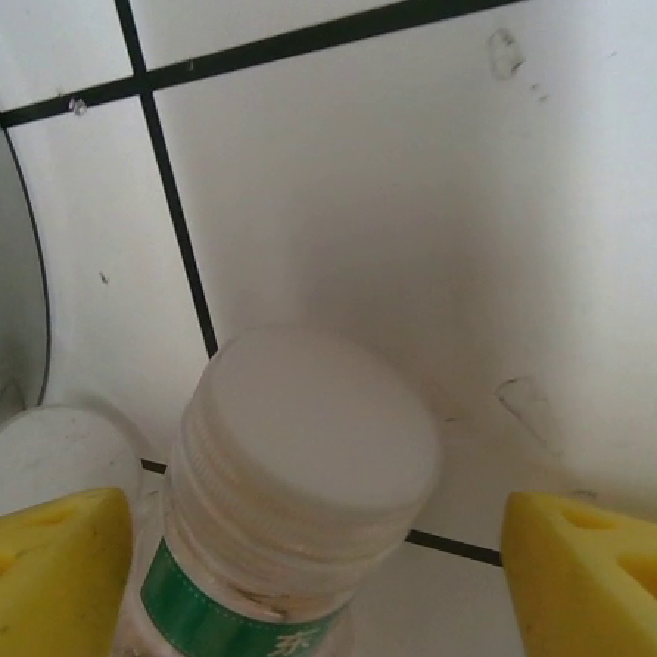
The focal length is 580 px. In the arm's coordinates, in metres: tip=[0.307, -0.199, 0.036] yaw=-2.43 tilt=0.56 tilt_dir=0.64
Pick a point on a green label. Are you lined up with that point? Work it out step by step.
Green label: at (208, 620)
Spot straight below the gripper: (316, 519)
Gap right in the picture ≈ -0.010 m
Gap up in the picture ≈ -0.011 m
Picture right, in the arm's axes = (cos(yaw), sin(yaw)) = (cos(-2.43), sin(-2.43)) = (-0.757, -0.653)
Picture up, in the arm's axes = (-sin(yaw), cos(yaw)) = (0.653, -0.757)
Move = gap right * picture right + gap up * picture up = -0.010 * (-0.757, -0.653) + (-0.011) * (0.653, -0.757) = (0.000, 0.015) m
New position = tip + move = (0.307, -0.199) + (0.000, 0.015) = (0.307, -0.184) m
Length of the move = sqrt(0.000^2 + 0.015^2) = 0.015 m
Lined up (within 0.02 m)? 0.015 < 0.02, so yes
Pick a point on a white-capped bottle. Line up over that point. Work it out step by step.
White-capped bottle: at (304, 444)
Spot straight below the gripper: (316, 519)
Gap right in the picture ≈ 0.001 m
Gap up in the picture ≈ 0.020 m
Picture right, in the arm's axes = (cos(yaw), sin(yaw)) = (cos(-2.43), sin(-2.43)) = (-0.757, -0.653)
Picture up, in the arm's axes = (-sin(yaw), cos(yaw)) = (0.653, -0.757)
Move = gap right * picture right + gap up * picture up = 0.001 * (-0.757, -0.653) + 0.020 * (0.653, -0.757) = (0.012, -0.016) m
New position = tip + move = (0.307, -0.199) + (0.012, -0.016) = (0.319, -0.215) m
Length of the move = sqrt(0.012^2 + (-0.016)^2) = 0.02000 m
Lined up before the move (within 0.02 m)? 0.02000 >= 0.02, so no
